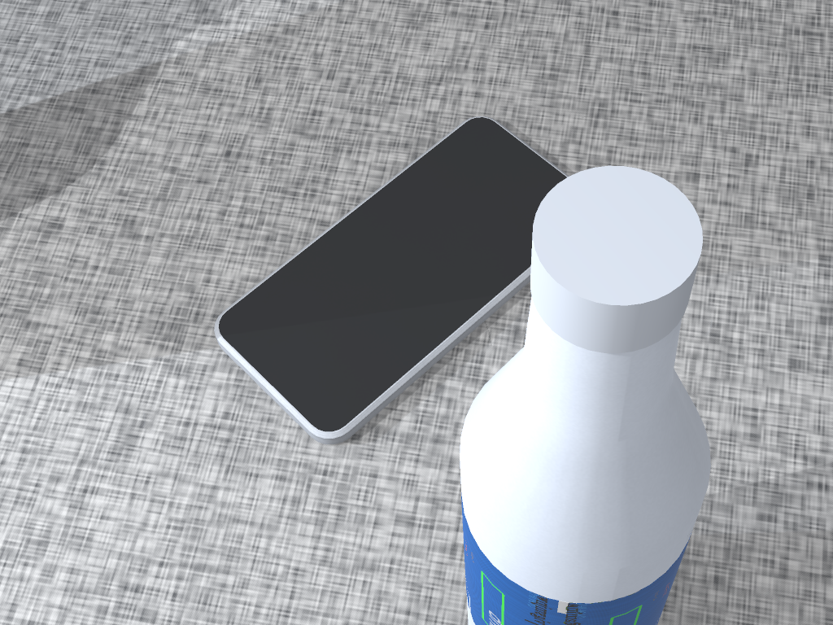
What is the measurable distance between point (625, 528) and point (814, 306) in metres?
0.231

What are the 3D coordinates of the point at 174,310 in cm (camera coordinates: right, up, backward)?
(-9.4, 0.1, -49.4)

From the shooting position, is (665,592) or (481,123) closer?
(665,592)

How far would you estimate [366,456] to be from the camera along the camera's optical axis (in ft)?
1.504

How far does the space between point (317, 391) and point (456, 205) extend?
9.6 cm

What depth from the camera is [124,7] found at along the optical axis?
579 mm

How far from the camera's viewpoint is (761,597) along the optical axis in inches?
16.72

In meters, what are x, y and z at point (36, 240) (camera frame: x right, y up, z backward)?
(-0.154, 0.029, -0.515)

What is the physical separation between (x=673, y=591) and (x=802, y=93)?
227 millimetres

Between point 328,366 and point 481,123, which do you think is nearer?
point 328,366

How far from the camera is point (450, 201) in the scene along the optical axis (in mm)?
504

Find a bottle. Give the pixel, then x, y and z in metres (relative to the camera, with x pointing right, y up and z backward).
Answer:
(590, 417), at (0.035, -0.021, -0.255)

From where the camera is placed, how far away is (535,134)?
0.530 metres

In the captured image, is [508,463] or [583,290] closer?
[583,290]

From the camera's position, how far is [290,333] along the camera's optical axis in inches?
18.78

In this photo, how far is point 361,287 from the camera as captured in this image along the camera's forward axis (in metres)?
0.486

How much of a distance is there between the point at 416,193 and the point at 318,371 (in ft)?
0.287

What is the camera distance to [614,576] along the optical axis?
0.294 metres
